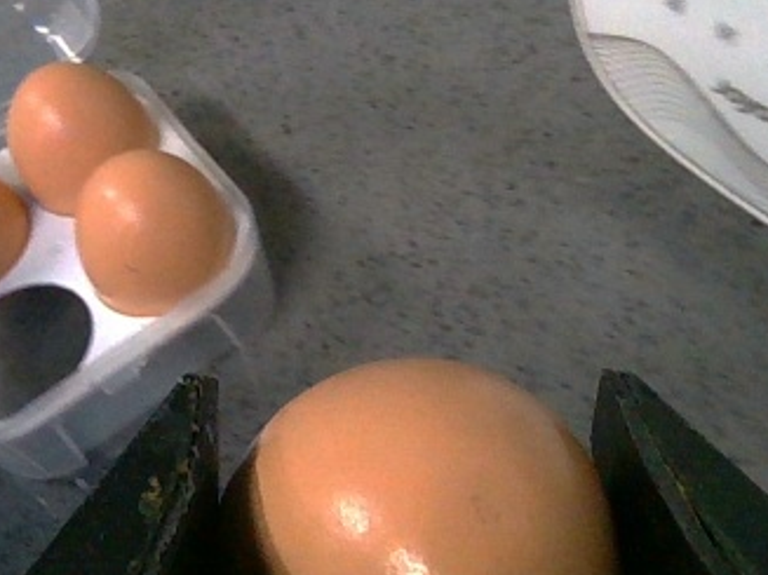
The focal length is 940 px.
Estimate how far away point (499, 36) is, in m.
0.33
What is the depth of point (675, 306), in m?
0.25
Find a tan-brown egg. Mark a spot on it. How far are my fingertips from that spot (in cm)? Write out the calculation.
Where the fingertips would meet: at (385, 408), depth ≈ 10.0 cm
Tan-brown egg: at (71, 116), depth ≈ 26.6 cm
Forward = object depth − fingertip depth = 26.6 − 10.0 = 16.6 cm
Right of the fingertips ≈ -7.6 cm
Down from the fingertips ≈ -4.6 cm
Total distance = √(forward² + right² + down²) = √(16.6² + (-7.6)² + (-4.6)²) = 18.8 cm
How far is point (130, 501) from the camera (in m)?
0.08
